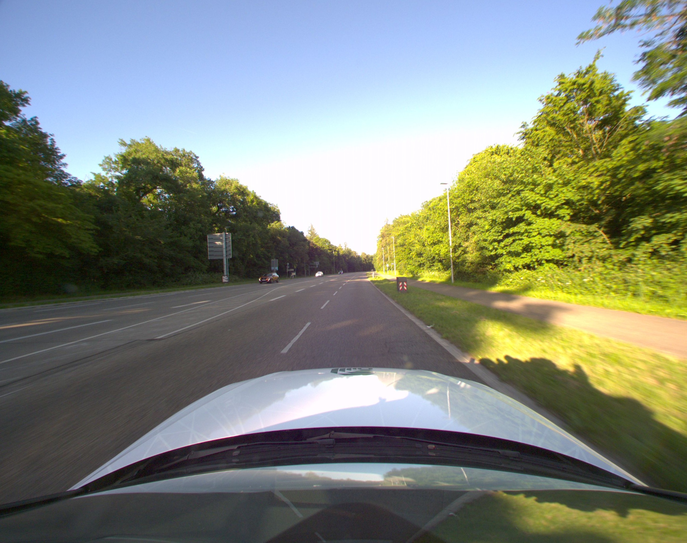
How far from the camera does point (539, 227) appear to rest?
1304 centimetres

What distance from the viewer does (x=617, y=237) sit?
37.3 ft

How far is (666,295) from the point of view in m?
7.26

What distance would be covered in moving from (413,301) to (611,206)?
12.7 meters

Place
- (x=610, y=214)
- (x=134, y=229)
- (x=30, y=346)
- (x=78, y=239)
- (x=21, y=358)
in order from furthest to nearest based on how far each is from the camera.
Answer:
1. (x=134, y=229)
2. (x=78, y=239)
3. (x=610, y=214)
4. (x=30, y=346)
5. (x=21, y=358)

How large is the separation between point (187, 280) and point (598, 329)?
117 feet

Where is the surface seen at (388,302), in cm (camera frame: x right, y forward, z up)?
(196, 1257, -155)

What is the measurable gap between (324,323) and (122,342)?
4.80m

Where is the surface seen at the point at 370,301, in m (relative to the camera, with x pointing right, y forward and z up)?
(1.10, 12.99, -1.57)

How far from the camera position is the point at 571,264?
514 inches

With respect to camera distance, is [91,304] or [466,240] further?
[466,240]

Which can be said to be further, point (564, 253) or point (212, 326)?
point (564, 253)

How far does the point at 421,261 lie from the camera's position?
114 feet

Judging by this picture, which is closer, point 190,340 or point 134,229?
point 190,340

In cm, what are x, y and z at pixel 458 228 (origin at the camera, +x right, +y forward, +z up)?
(1059, 2474, 389)

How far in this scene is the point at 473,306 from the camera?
9465mm

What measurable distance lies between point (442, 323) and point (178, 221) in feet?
141

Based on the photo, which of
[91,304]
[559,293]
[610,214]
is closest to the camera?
[559,293]

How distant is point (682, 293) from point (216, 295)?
22.2m

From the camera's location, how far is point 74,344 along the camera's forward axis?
5.75 m

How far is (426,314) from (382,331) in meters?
2.27

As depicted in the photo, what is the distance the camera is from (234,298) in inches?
636

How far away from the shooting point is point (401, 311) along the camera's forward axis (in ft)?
32.0
